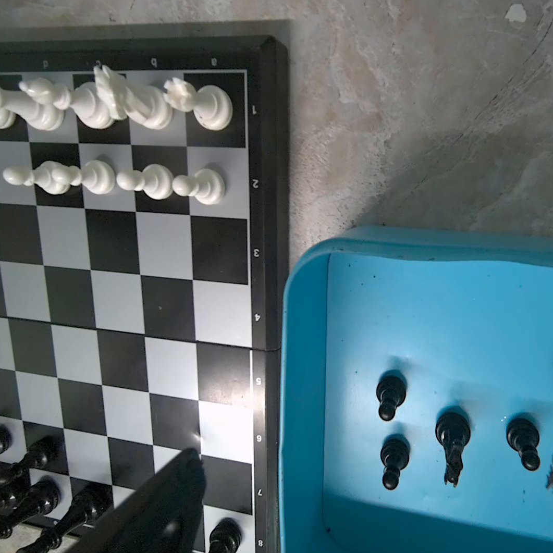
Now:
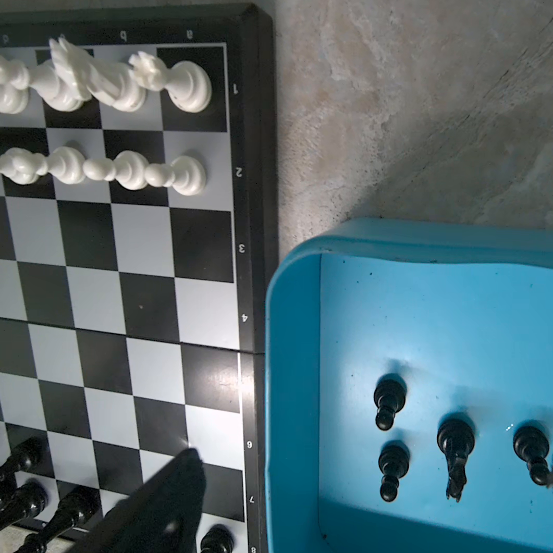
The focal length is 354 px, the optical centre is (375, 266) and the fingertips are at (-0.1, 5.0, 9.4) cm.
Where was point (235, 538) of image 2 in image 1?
[243, 531]
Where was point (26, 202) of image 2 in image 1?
[56, 210]
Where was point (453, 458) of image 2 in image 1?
[451, 446]
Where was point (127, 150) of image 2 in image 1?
[154, 164]
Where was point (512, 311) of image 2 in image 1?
[503, 310]
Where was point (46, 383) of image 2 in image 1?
[65, 382]
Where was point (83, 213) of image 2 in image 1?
[108, 221]
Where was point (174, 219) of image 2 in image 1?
[194, 226]
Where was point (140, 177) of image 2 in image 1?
[166, 188]
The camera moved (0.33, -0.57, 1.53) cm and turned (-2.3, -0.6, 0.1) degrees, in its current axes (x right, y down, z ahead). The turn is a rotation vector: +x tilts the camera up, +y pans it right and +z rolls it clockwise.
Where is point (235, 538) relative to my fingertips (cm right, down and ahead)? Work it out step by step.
Same point in image 1: (243, 531)
Lens distortion: small
With the camera's turn undone = (243, 531) rotated by (2.3, 0.6, -0.1) degrees = (251, 509)
Disparity in y = 509 - 538 = -29 px
Pixels from centre = 509 - 266 = 243 px
Depth = (focal length * move down - pixels from centre * move ahead) / disparity = (354 * (-0.57) - 243 * 1.53) / (-29) = (-201.78 - 371.79) / (-29) = -573.57 / (-29) = 19.8 cm
Right of the camera ≈ -7.9 cm
Down from the camera ≈ 14.3 cm
Offset = (right, down, depth) - fingertips = (-7.9, 14.3, 19.8) - (-0.1, 5.0, 9.4) = (-7.8, 9.3, 10.4) cm
Between the fingers? no
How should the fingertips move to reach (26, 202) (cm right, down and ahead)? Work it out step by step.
Same point in image 1: (56, 210)
Lens distortion: small
With the camera's turn undone = (56, 210) rotated by (2.3, 0.6, -0.1) degrees = (60, 196)
Disparity in x = 60 - 26 = 34 px
Pixels from centre = 60 - 375 = -315 px
Depth = (focal length * move right - pixels from centre * move ahead) / disparity = (354 * 0.33 - (-315) * 1.53) / 34 = (116.82 - (-481.95)) / 34 = 598.77 / 34 = 17.6 cm
Right of the camera ≈ -17.5 cm
Down from the camera ≈ -3.0 cm
Offset = (right, down, depth) - fingertips = (-17.5, -3.0, 17.6) - (-0.1, 5.0, 9.4) = (-17.4, -8.0, 8.2) cm
Between the fingers? no
